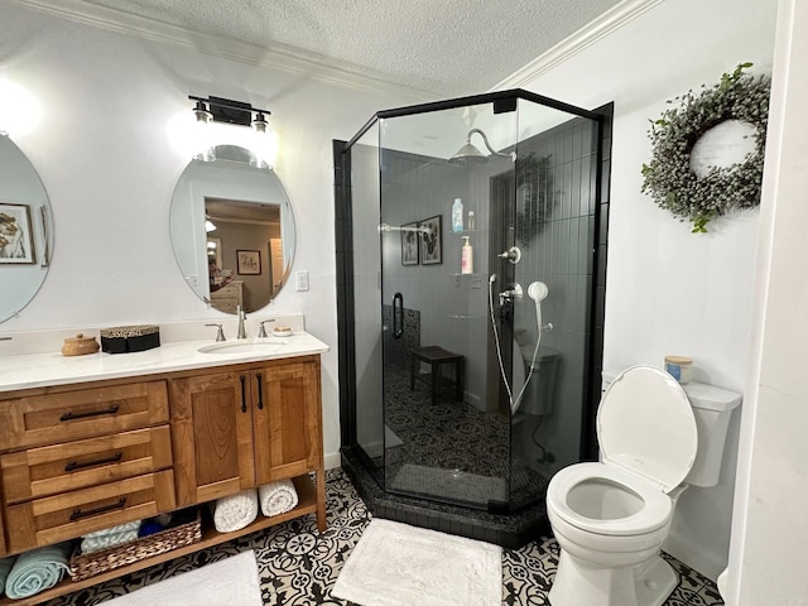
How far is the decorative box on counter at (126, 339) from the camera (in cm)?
173.2
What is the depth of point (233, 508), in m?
1.72
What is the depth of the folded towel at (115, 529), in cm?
151.6
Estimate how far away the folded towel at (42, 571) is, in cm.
139.4
